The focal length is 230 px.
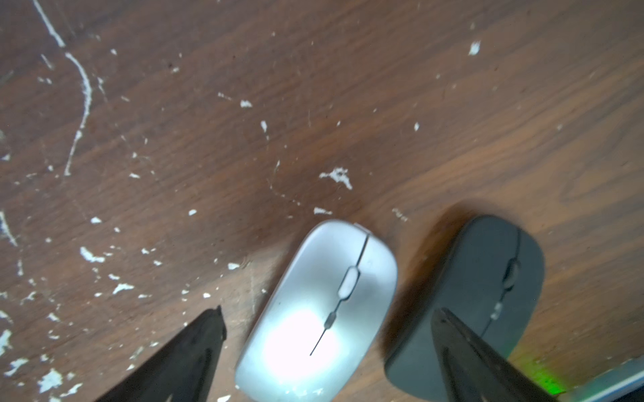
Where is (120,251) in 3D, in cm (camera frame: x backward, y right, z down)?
(-12.1, -10.7, 2.7)

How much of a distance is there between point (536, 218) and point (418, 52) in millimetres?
117

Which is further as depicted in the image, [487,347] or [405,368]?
[405,368]

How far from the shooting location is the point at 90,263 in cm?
12.0

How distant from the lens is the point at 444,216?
0.132 m

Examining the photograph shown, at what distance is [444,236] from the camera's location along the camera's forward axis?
13.4cm

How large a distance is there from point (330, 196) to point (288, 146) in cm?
3.4

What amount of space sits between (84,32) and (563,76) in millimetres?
244

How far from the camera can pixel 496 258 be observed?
0.394 ft

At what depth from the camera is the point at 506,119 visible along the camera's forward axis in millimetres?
126

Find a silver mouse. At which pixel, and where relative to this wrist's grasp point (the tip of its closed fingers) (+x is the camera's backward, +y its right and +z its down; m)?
(314, 347), offset (-0.025, -0.004, 0.024)

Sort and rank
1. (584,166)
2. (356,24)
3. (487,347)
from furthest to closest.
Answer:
(584,166) > (356,24) > (487,347)

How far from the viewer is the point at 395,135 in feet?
0.401

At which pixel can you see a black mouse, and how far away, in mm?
(488, 272), 120 mm

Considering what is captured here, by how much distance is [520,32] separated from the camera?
119mm

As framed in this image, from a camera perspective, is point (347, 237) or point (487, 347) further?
point (347, 237)

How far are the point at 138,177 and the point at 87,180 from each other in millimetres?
24

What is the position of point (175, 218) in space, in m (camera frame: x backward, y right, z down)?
(-0.120, -0.077, 0.010)

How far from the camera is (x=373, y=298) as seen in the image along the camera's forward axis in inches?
4.74
